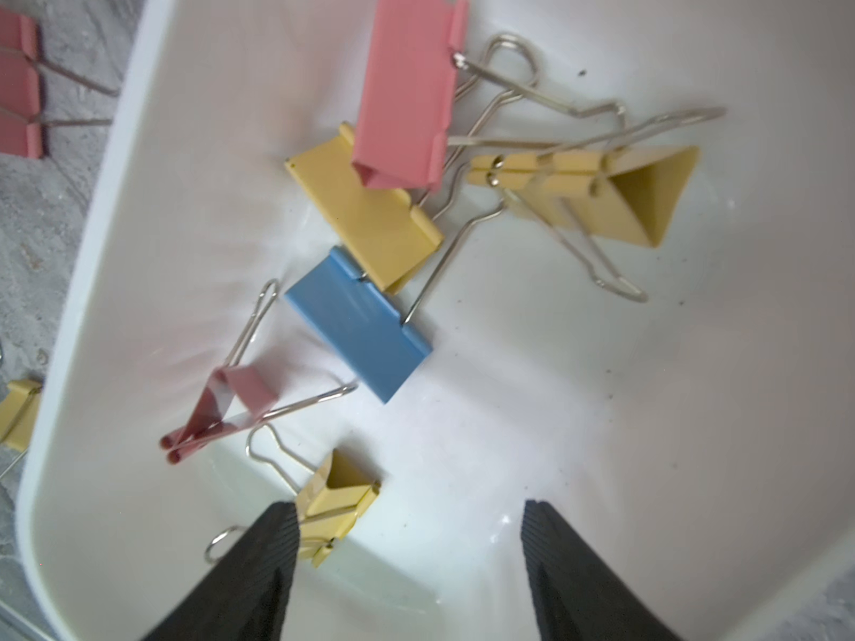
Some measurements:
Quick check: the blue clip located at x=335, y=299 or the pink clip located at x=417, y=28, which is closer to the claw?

blue clip

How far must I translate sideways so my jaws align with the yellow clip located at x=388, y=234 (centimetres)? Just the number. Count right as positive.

-0.9

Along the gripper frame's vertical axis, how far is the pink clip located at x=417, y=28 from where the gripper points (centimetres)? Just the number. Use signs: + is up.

11.0

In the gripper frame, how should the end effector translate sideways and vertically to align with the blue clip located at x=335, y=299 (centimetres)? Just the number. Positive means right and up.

[-2.9, 3.5]

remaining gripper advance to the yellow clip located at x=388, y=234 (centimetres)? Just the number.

4.9

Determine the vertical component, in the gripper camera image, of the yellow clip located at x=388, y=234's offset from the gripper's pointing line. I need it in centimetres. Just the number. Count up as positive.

5.9

